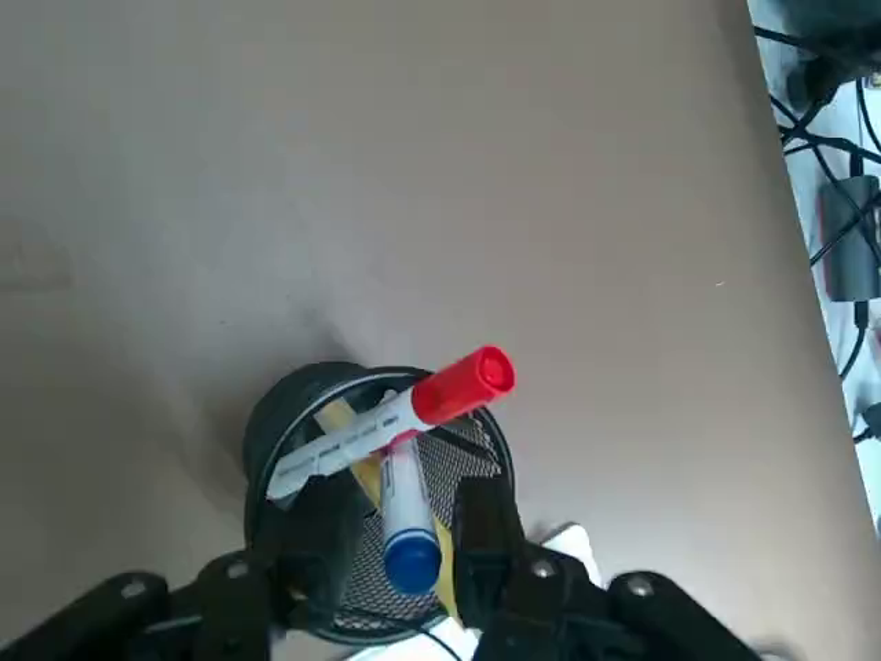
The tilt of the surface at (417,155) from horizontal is 0°.
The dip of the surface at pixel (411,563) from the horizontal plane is 21°.
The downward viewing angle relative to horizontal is 67°.
